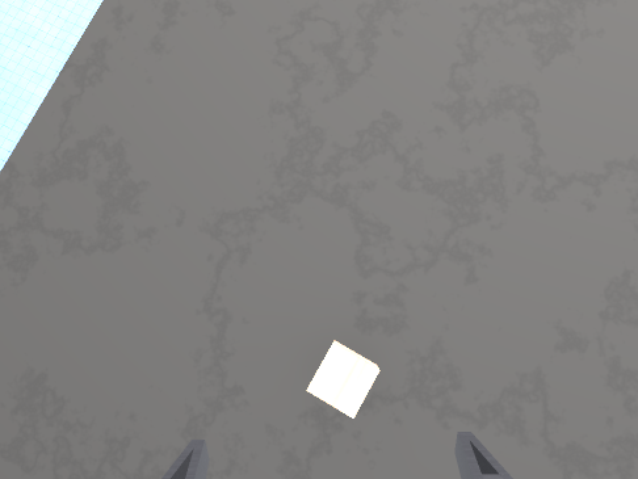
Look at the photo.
Question: Taking 56 cm as the threshold, is pixel (399, 261) beyond it from the camera?
Answer: no

Question: Work out how far the cube located at (343, 379) is from the camera's viewpoint.
Answer: 19.9 cm

Question: How far off is the cube located at (343, 379) from pixel (131, 306)?
Answer: 10.5 cm

Question: Camera-to-pixel (521, 112) range?
Answer: 23.3 cm

Question: From pixel (399, 261), how far is pixel (351, 93)?
Answer: 8.4 cm

